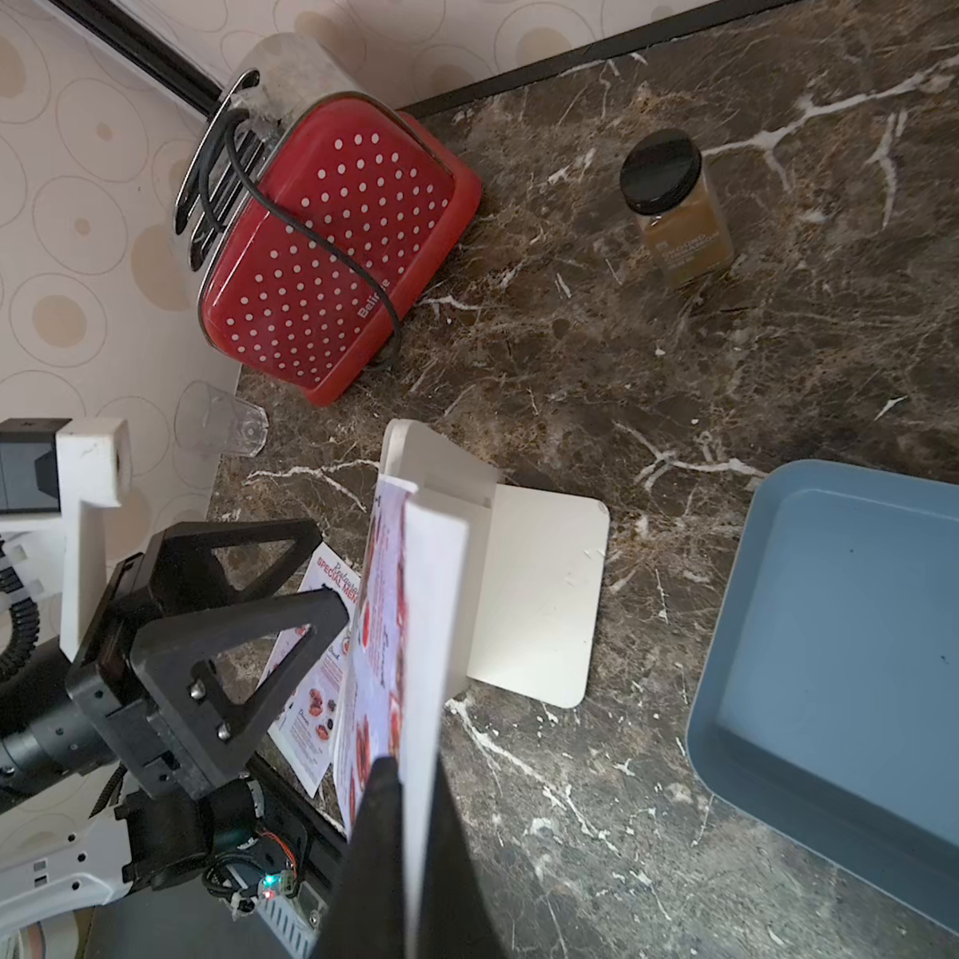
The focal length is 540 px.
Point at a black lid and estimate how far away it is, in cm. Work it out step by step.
Pixel: (661, 171)
Edges: (634, 147), (685, 197)
Size in pixels = √((685 − 634)² + (197 − 147)²) = 71 px
True size ≈ 4.4 cm
Distance = focal length × true size ÷ size in pixels = 540 × 4.4 ÷ 71 = 33.5 cm
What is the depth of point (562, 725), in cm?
40.4
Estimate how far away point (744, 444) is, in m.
0.356
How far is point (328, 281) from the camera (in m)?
0.495
